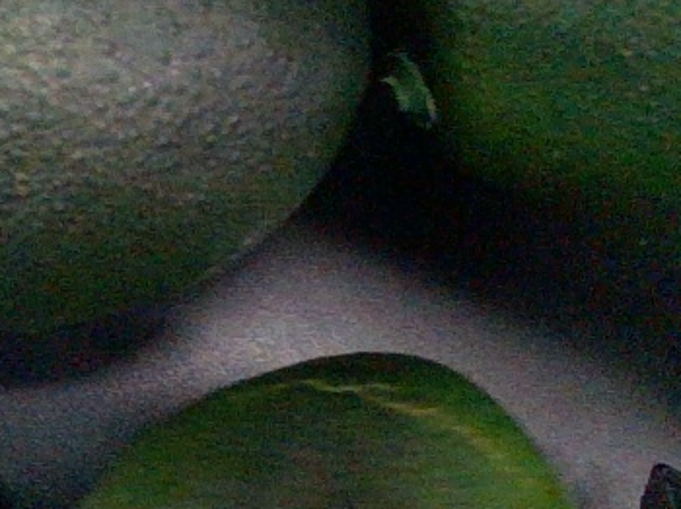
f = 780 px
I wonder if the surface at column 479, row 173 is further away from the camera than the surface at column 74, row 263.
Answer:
yes
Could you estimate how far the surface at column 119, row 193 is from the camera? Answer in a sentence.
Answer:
Relative to the camera, the surface at column 119, row 193 sits at a depth of 0.063 m.
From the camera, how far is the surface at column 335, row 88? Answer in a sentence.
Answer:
The depth of the surface at column 335, row 88 is 0.074 m.
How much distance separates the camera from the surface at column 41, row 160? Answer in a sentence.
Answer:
The surface at column 41, row 160 lies at roughly 0.059 m from the camera.
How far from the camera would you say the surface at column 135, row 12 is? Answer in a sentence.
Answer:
In this image, the depth of the surface at column 135, row 12 is roughly 0.061 m.
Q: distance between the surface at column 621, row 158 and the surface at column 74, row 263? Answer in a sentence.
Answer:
Between the surface at column 621, row 158 and the surface at column 74, row 263, the distance is 0.051 m.
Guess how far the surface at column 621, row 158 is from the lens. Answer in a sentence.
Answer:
The camera sees the surface at column 621, row 158 at a depth of 0.077 m.
